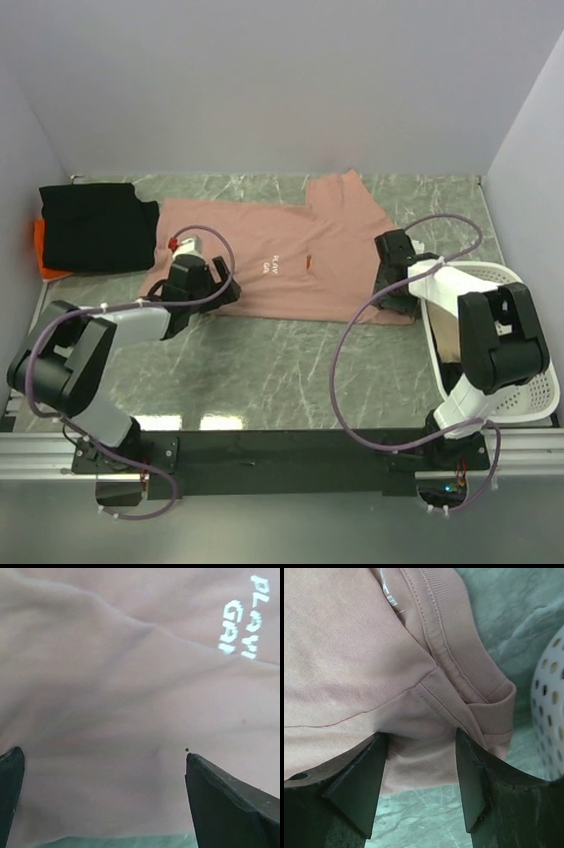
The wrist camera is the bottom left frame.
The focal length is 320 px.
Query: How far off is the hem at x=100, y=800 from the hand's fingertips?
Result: 3.9 cm
